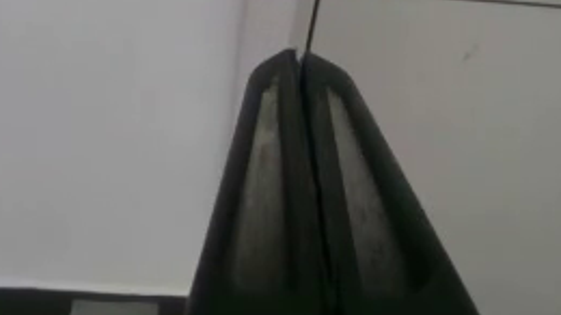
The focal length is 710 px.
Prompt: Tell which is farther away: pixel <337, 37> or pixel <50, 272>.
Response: pixel <50, 272>

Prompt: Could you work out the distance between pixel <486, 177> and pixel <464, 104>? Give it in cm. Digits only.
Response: 5

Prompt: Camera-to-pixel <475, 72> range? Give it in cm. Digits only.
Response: 32

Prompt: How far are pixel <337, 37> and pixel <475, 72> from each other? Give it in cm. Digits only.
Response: 7

